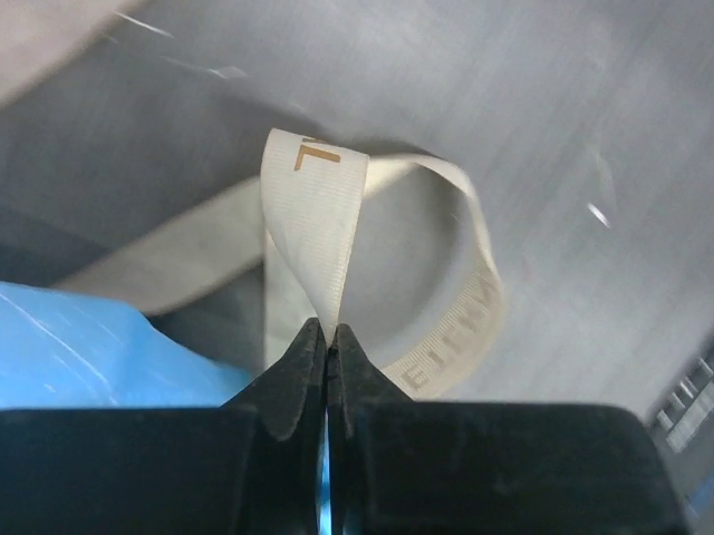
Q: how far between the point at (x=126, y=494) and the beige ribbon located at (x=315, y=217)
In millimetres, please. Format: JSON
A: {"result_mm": 96}
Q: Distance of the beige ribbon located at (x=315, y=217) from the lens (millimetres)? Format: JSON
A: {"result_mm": 122}
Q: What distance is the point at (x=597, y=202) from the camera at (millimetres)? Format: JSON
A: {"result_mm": 183}
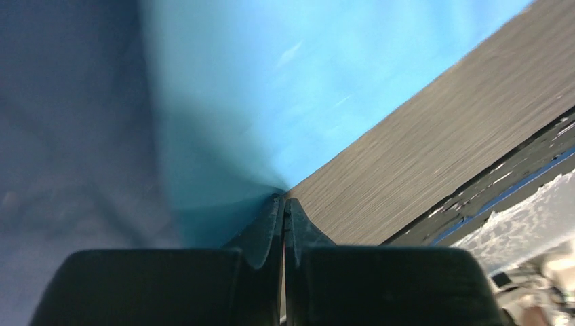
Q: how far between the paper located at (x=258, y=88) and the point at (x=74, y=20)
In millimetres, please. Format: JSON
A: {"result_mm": 50}
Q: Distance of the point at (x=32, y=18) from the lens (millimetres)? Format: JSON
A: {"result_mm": 64}
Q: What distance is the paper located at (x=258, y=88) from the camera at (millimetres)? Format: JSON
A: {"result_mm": 97}
